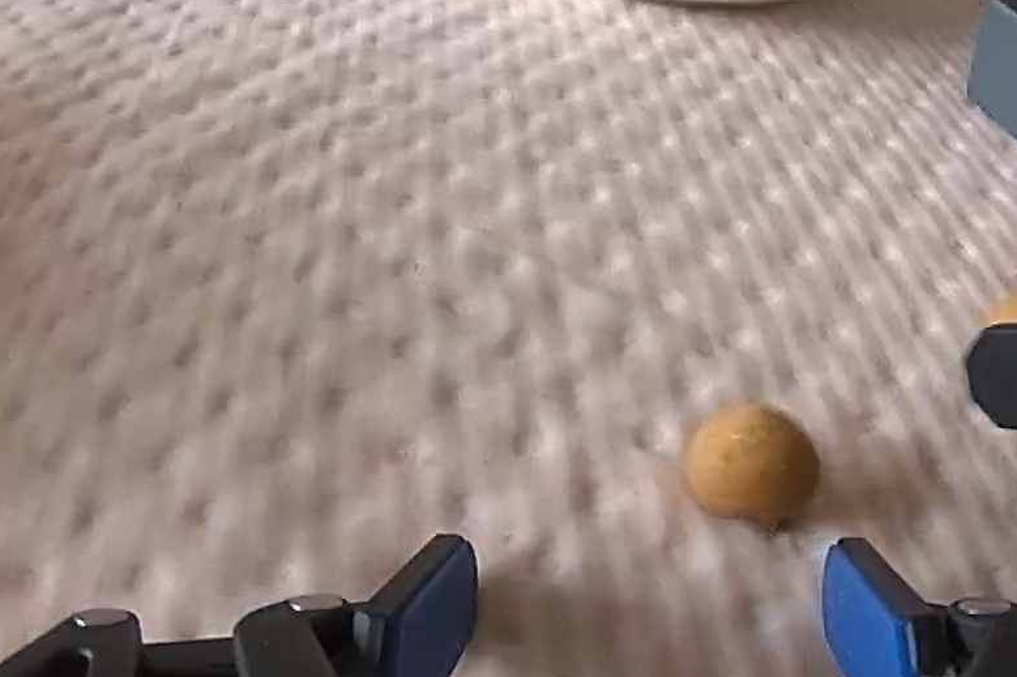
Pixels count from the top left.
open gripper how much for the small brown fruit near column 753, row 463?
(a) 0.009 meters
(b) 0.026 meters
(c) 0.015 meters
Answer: b
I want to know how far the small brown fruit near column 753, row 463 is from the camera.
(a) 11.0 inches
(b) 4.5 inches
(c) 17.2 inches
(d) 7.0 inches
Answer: d
